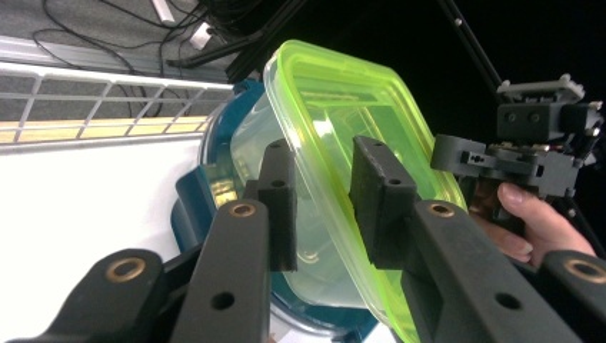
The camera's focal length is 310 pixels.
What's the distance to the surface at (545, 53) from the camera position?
101.4 cm.

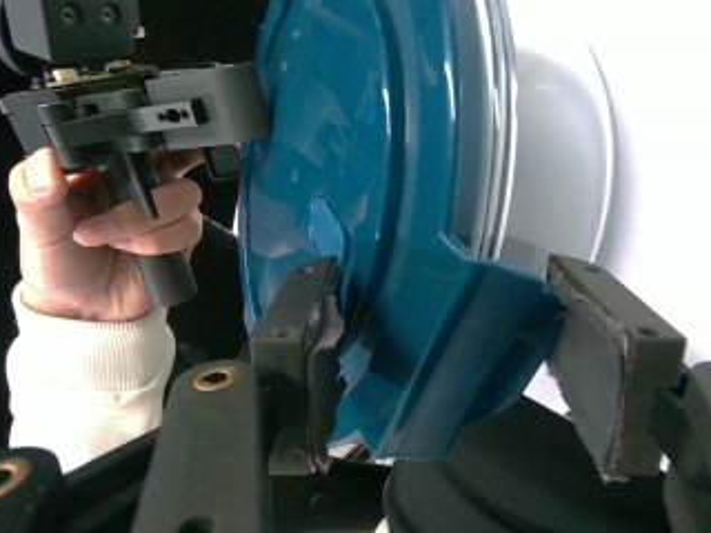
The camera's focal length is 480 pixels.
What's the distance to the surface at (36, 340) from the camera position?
29.9 cm.

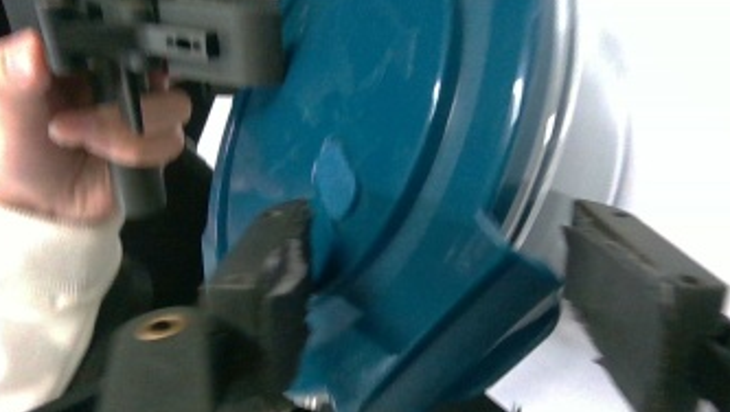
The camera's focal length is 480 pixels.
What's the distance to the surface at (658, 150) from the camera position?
12.1 cm.

